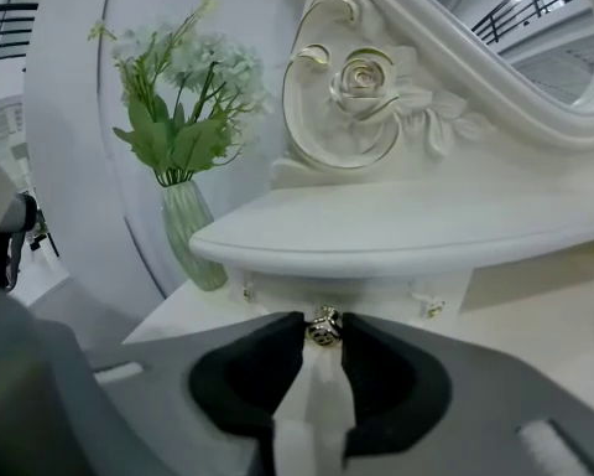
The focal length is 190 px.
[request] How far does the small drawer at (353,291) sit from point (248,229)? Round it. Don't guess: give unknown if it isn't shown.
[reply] 8 centimeters
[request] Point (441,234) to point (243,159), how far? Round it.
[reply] 23 centimeters
